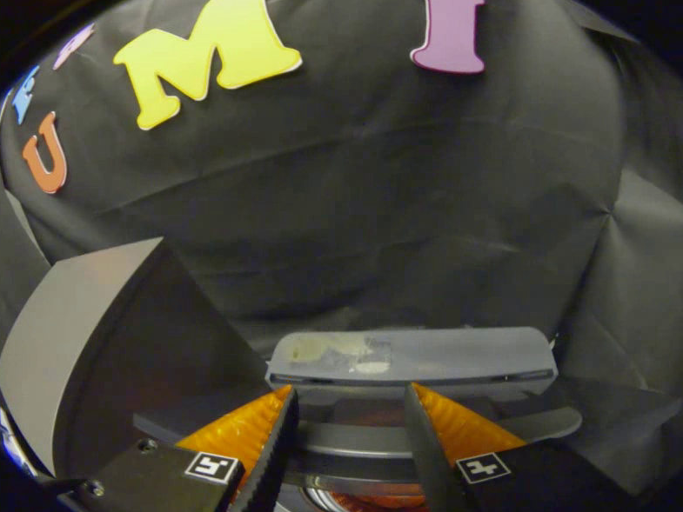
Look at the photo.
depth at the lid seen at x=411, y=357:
0.30m
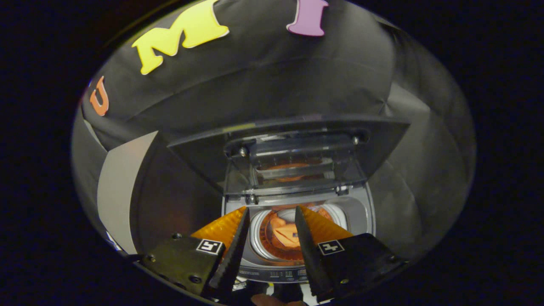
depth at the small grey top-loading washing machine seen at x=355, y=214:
0.26m
